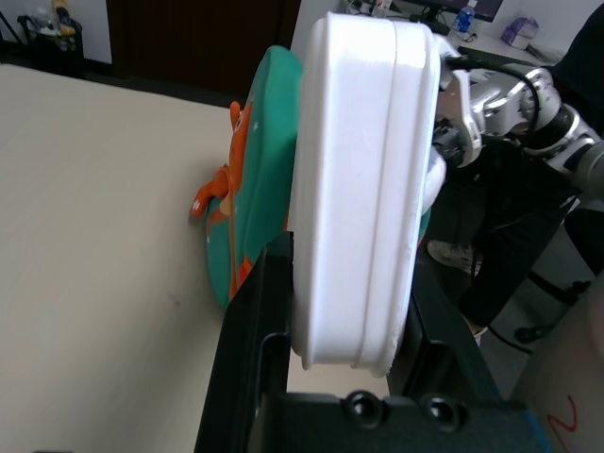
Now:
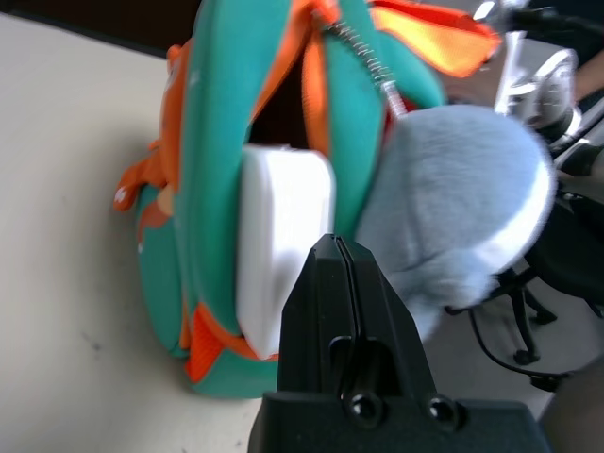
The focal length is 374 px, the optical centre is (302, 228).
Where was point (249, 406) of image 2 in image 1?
hidden
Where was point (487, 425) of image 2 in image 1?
on the gripper
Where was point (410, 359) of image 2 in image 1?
on the gripper
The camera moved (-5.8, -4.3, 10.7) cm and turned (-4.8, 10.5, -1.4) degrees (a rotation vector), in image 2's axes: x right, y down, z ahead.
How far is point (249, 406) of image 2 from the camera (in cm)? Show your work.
Match in image 1: hidden, so can't triangulate
Depth by eye ≈ 27.8 cm
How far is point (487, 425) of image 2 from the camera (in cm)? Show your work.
Match in image 1: it moves with the camera, so can't triangulate
Depth by eye ≈ 5.9 cm
